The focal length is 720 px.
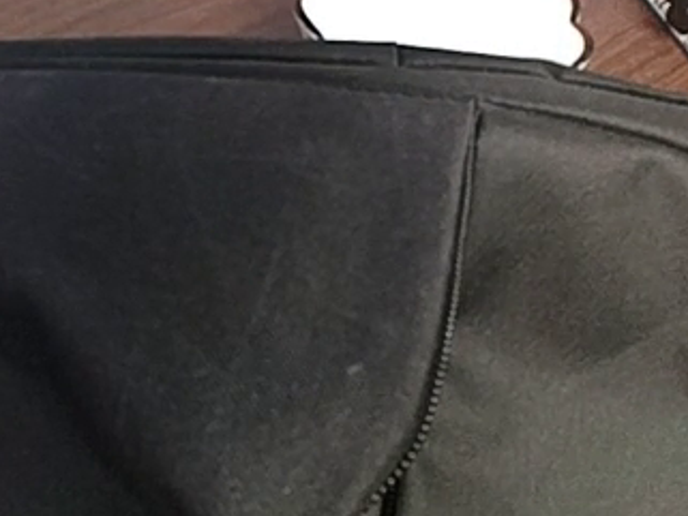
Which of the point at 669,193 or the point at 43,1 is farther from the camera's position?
the point at 43,1

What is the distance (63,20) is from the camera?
0.35 m

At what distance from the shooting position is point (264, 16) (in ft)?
1.19

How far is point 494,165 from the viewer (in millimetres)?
167

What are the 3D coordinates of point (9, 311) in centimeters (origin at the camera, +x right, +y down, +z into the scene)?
(-7.8, 1.3, 15.6)

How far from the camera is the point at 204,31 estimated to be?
0.36 meters

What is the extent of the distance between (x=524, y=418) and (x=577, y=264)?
1.56 inches

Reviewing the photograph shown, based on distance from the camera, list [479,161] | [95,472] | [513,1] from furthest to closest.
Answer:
[513,1] > [479,161] > [95,472]

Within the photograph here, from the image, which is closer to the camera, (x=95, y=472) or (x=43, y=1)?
(x=95, y=472)

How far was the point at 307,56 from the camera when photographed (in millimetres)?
182

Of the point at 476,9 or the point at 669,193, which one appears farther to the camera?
the point at 476,9

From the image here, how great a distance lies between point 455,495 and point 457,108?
91 mm

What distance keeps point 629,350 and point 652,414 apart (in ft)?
0.06

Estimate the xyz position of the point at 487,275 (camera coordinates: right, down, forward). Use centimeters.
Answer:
(3.4, 0.4, 17.1)

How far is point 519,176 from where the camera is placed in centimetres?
16.8

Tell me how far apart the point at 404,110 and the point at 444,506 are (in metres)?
0.09

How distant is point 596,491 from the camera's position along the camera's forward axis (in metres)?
0.17

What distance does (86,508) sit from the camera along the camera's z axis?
14.0 cm

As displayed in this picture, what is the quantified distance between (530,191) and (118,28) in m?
0.26

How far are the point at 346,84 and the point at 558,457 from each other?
107 millimetres

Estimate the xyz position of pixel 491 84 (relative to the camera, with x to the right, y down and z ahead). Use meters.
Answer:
(0.037, -0.042, 0.171)

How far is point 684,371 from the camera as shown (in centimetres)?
18.0

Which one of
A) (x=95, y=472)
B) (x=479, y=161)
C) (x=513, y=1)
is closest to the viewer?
(x=95, y=472)
